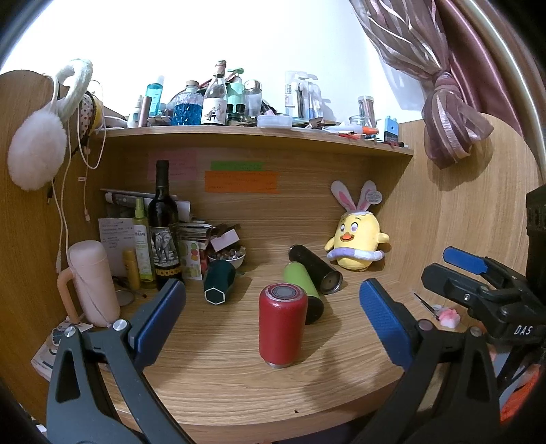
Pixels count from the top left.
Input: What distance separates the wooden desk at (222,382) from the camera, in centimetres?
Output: 22 cm from the camera.
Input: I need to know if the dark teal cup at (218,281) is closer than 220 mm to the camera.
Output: no
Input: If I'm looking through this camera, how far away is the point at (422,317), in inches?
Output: Approximately 13 in.
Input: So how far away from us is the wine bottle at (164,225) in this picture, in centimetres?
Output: About 39 cm from the camera.
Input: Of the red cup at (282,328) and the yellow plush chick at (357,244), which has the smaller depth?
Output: The red cup is in front.
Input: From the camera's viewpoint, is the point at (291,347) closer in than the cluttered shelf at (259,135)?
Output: yes
